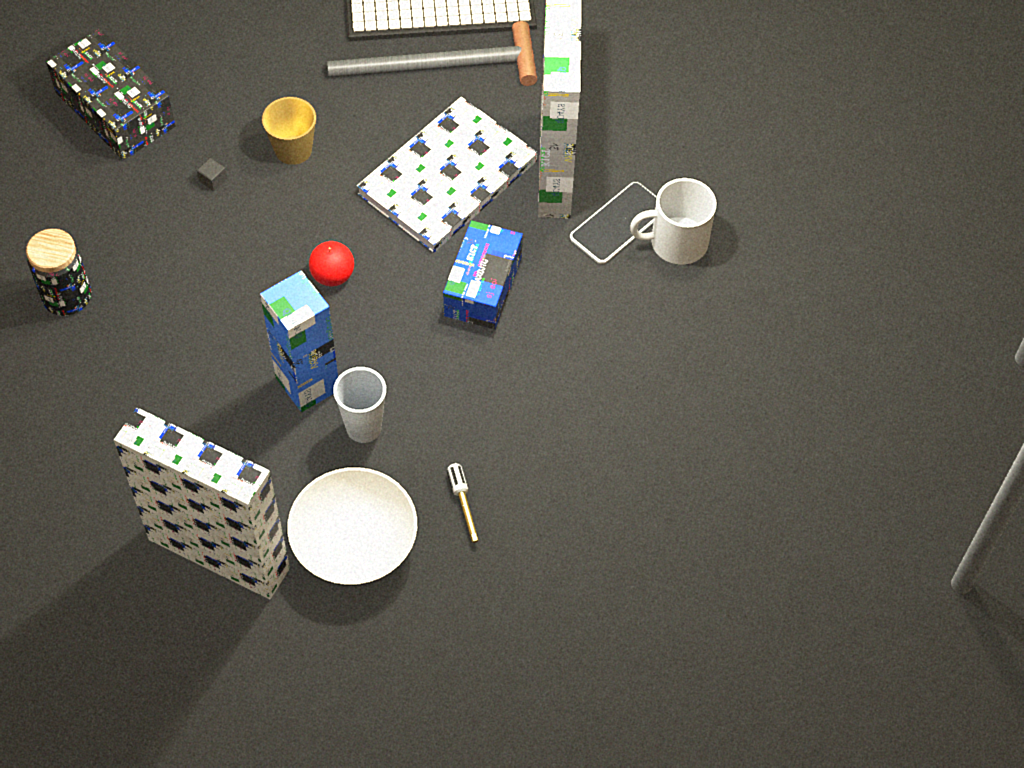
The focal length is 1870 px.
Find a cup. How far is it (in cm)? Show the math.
Location: (361, 403)
Endpoints: (353, 369), (375, 437)
Size in the image = √((375 - 353)² + (437 - 369)²) = 71 px
Actual size ≈ 10.4 cm
Distance = focal length · actual size / size in the image = 1870 · 10.4 / 71 = 273.9 cm
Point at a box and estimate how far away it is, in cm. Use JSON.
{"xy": [300, 340], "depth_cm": 248.5}
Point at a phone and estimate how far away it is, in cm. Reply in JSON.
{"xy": [614, 223], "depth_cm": 279.9}
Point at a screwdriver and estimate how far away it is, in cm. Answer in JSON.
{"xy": [460, 491], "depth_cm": 255.8}
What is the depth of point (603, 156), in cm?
287.1
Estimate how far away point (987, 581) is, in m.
2.522
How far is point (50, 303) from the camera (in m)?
2.681
